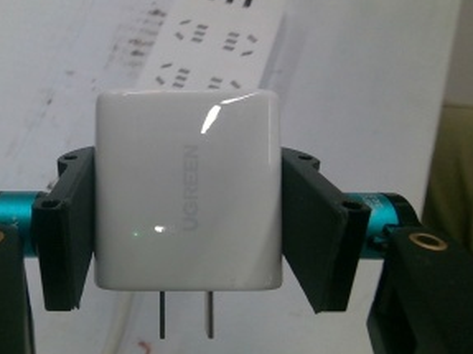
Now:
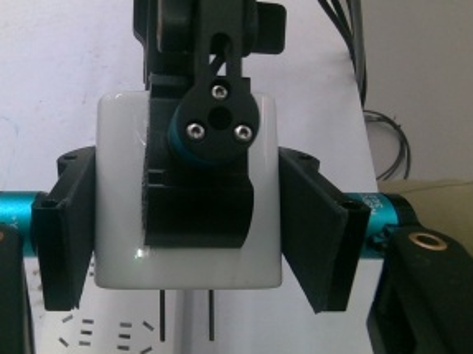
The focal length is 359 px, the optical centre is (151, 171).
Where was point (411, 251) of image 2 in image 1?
on the gripper
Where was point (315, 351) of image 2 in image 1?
[356, 148]
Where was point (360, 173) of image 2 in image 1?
[441, 35]
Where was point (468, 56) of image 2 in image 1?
out of view
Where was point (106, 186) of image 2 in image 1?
moved
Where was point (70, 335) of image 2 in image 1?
[166, 77]
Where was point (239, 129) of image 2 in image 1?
moved
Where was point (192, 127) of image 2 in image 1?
moved
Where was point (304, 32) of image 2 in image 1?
out of view
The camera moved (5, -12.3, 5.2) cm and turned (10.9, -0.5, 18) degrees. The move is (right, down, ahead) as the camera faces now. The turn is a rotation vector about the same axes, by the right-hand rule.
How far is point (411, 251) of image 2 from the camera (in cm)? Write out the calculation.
Same point in image 1: it moves with the camera, so can't triangulate
Depth: about 6.6 cm
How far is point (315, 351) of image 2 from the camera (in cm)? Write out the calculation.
Same point in image 1: (356, 148)
Lens distortion: small
Corrected for the turn = (356, 148) rotated by (-10.9, 0.5, -18) degrees = (351, 153)
Disparity in y = 153 - 351 = -198 px
Pixels from centre = 153 - 171 = -18 px
Depth = (focal length * move down - pixels from centre * move ahead) / disparity = (359 * (-12.3) - (-18) * 5.2) / (-198) = (-4415.7 - (-93.6)) / (-198) = -4322.1 / (-198) = 21.8 cm
